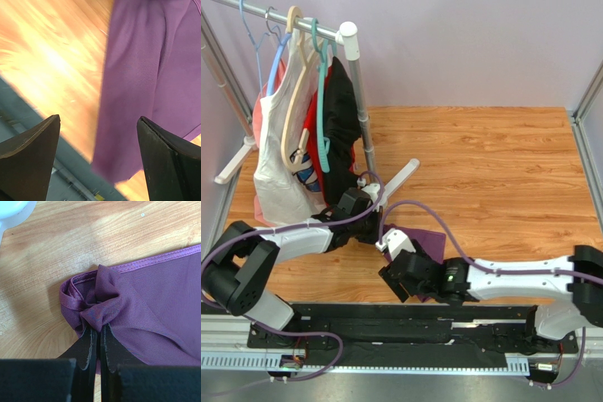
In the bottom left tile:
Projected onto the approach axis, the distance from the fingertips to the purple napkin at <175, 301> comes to 1.7 inches.
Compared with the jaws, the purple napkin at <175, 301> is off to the right.
